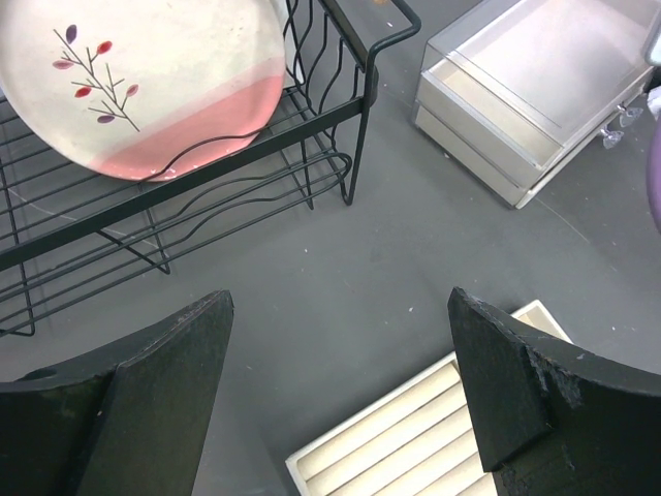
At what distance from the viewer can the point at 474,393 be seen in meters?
0.121

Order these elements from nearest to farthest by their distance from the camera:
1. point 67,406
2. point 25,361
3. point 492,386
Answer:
point 67,406, point 492,386, point 25,361

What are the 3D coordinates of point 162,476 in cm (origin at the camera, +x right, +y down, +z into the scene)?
(-4.1, 5.4, 9.4)

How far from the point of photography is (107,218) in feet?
0.744

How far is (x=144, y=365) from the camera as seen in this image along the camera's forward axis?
0.086 meters

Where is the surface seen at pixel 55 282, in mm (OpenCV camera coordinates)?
(-252, 31, 359)

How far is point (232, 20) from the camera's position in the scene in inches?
12.34

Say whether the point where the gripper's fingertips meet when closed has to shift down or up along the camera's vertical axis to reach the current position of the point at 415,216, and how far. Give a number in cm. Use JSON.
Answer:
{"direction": "up", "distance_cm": 4.9}

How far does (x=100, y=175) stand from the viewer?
39.3 cm

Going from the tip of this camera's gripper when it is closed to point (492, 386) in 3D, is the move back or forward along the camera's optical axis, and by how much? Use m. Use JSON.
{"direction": "back", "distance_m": 0.041}

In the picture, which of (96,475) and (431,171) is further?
(431,171)

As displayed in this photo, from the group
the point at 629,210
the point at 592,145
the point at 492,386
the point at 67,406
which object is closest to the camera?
the point at 67,406

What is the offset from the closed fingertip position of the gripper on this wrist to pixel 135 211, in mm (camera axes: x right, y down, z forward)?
(-117, -41, 84)

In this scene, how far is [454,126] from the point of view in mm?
361

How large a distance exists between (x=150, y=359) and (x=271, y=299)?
0.265 m

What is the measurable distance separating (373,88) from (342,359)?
0.209m

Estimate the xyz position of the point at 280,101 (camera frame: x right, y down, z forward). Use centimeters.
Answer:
(-5.7, -15.2, 41.8)

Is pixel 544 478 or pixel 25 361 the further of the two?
pixel 25 361

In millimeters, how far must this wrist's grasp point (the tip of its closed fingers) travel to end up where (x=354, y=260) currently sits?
214

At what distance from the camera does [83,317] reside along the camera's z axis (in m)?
0.350

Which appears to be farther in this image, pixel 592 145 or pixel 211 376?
pixel 592 145

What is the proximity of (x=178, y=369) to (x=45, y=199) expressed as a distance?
0.382m

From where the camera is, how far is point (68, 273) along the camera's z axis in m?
0.361

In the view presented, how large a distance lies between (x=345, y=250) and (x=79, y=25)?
259 millimetres

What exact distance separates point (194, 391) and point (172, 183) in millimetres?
146

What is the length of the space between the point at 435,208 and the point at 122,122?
0.932 ft

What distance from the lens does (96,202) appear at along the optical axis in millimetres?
384
